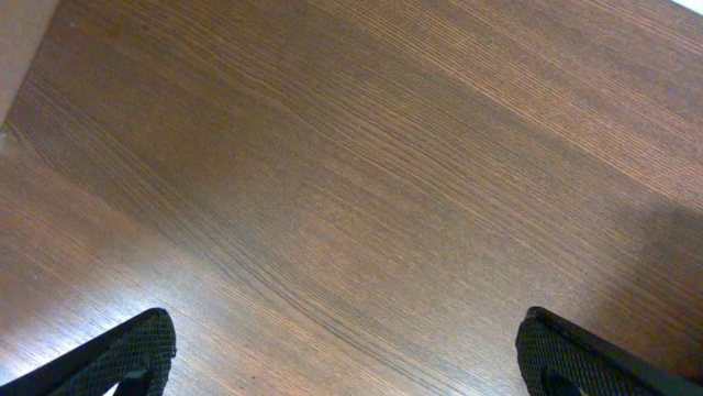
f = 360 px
[INFO] closer one (the surface at (661,121), the surface at (69,50)): the surface at (661,121)
[INFO] estimated depth of the surface at (583,304): 13 inches
[INFO] measured depth of the surface at (450,198): 13 inches
